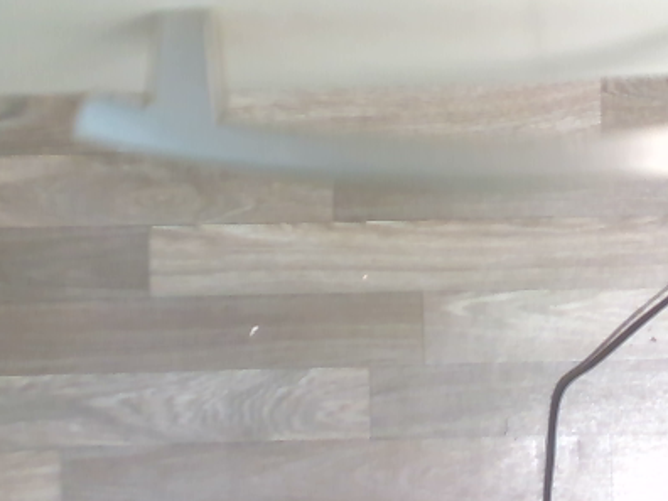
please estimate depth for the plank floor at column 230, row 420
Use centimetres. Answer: Roughly 91.2 cm.
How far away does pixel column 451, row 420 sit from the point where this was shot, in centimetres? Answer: Roughly 91.1 cm.
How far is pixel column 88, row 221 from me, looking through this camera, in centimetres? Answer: Roughly 91.4 cm.
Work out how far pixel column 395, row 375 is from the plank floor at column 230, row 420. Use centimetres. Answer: Roughly 15.2 cm.
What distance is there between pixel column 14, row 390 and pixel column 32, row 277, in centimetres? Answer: Roughly 10.1 cm.
